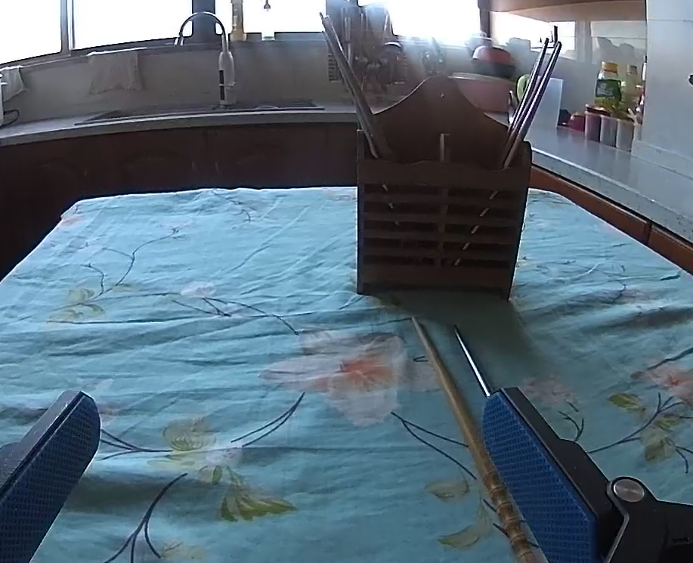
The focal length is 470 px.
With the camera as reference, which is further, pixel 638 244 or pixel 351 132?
pixel 351 132

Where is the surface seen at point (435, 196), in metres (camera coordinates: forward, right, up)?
(0.368, 0.073, 0.068)

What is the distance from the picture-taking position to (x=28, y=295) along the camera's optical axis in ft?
1.176

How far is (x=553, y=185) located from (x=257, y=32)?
142.7 centimetres

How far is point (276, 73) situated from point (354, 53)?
1.067 ft

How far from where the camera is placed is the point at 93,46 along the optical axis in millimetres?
1646

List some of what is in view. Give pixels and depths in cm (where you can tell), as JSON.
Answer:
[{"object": "wooden chopstick", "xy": [477, 446]}, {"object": "metal chopstick", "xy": [472, 363], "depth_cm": 30.8}, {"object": "teal floral cloth", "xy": [196, 367], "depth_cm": 29.3}, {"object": "wooden slatted utensil holder", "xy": [442, 224], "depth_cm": 37.7}]

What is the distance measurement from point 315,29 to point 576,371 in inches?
75.57

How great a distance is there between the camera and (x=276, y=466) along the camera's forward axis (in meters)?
0.222

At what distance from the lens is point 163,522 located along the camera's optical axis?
18.1 cm

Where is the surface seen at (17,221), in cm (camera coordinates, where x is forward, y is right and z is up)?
(125.1, -107.8, 18.9)

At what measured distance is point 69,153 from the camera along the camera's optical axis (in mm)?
1204

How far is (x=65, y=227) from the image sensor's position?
0.519 metres

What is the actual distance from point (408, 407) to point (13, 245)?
5.034 feet

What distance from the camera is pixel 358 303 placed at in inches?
15.16

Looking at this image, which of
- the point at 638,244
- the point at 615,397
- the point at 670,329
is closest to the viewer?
the point at 615,397

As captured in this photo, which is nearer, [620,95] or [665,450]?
[665,450]

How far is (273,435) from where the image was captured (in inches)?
9.58
